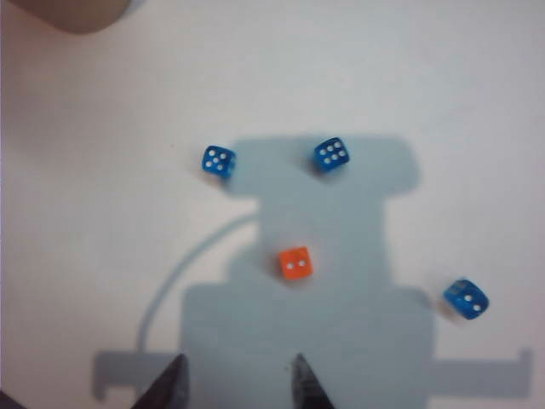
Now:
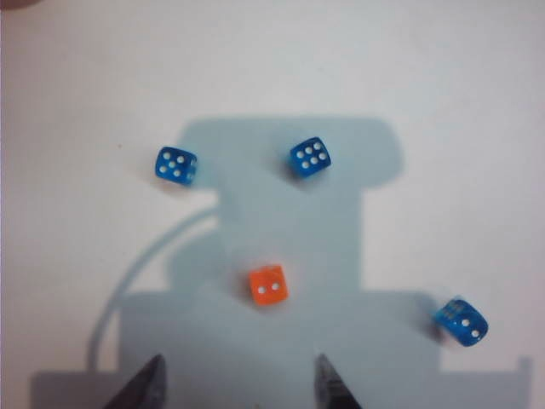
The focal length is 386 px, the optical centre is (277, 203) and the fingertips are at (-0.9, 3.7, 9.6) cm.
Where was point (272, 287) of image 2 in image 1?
[299, 264]
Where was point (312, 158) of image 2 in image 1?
[333, 154]
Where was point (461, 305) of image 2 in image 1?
[466, 284]
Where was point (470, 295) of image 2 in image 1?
[474, 278]
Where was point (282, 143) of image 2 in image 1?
[308, 144]
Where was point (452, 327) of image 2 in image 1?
[456, 302]
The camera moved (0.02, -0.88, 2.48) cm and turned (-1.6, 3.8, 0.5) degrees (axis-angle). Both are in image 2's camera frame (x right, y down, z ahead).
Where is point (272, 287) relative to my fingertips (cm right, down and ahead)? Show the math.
Same point in image 1: (299, 264)
Lens distortion: small
With the camera's turn undone = (299, 264) rotated by (1.6, -3.8, -0.5) degrees = (274, 253)
Disparity in y = 253 - 287 = -34 px
Pixels from centre = 253 - 203 = 50 px
Depth = (focal length · move down - pixels from centre · move ahead) / disparity = (386 · (-0.88) - 50 · 2.48) / (-34) = (-339.68 - 124) / (-34) = -463.68 / (-34) = 13.6 cm
Right of the camera = (x - centre x) · depth / focal length = (272 - 277) · 13.6 / 386 = -0.2 cm
Down from the camera = (y - centre y) · depth / focal length = (287 - 203) · 13.6 / 386 = 3.0 cm
Offset = (right, down, depth) - fingertips = (-0.2, 3.0, 13.6) - (-0.9, 3.7, 9.6) = (0.7, -0.7, 4.0) cm
Is that point where the fingertips would close? no
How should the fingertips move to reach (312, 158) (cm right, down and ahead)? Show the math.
Same point in image 1: (333, 154)
Lens distortion: small
With the camera's turn undone = (333, 154) rotated by (1.6, -3.8, -0.5) degrees = (307, 143)
Disparity in y = 143 - 158 = -15 px
Pixels from centre = 143 - 203 = -60 px
Depth = (focal length · move down - pixels from centre · move ahead) / disparity = (386 · (-0.88) - (-60) · 2.48) / (-15) = (-339.68 - (-148.8)) / (-15) = -190.88 / (-15) = 12.7 cm
Right of the camera = (x - centre x) · depth / focal length = (312 - 277) · 12.7 / 386 = 1.2 cm
Down from the camera = (y - centre y) · depth / focal length = (158 - 203) · 12.7 / 386 = -1.5 cm
Offset = (right, down, depth) - fingertips = (1.2, -1.5, 12.7) - (-0.9, 3.7, 9.6) = (2.1, -5.2, 3.1) cm
Is that point where the fingertips would close? no
